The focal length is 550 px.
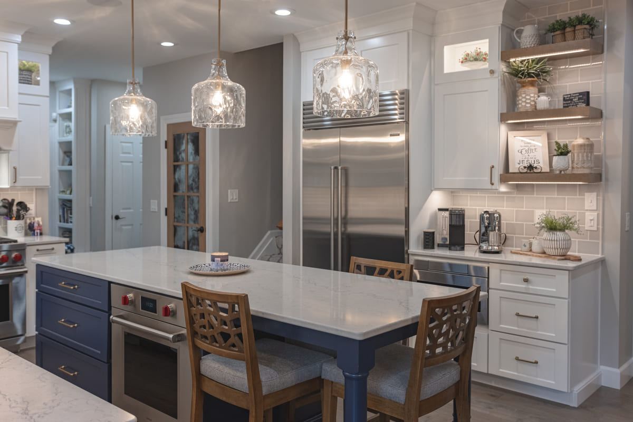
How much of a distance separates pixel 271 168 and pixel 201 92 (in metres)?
3.42

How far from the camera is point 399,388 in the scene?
2031 mm

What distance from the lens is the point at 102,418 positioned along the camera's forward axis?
1115 millimetres

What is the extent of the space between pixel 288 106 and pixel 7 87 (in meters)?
2.33

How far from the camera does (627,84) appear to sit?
368 centimetres

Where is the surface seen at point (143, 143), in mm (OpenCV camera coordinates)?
(-1991, -779, 6348)

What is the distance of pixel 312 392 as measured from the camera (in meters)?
2.30

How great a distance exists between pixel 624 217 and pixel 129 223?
5992 millimetres

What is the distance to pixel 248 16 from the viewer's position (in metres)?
4.25

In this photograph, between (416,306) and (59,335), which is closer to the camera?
(416,306)

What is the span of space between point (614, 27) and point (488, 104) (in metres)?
0.92

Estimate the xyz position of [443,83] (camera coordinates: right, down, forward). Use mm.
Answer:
(959, -967, 4176)

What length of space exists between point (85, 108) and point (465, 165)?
5.16 m

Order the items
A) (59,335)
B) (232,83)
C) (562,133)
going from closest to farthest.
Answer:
(232,83), (59,335), (562,133)

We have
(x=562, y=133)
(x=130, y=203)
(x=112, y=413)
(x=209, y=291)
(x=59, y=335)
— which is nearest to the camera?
(x=112, y=413)

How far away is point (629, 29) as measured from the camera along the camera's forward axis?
3664mm

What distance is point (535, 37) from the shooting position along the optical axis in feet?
12.8

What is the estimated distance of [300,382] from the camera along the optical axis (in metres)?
2.21

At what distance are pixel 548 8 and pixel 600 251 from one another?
5.87 ft

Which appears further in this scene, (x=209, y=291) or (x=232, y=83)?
(x=232, y=83)

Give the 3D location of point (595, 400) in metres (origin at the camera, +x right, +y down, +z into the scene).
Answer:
(1.77, 1.20, 3.51)

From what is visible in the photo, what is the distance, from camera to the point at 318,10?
4.08 m

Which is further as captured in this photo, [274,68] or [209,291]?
[274,68]
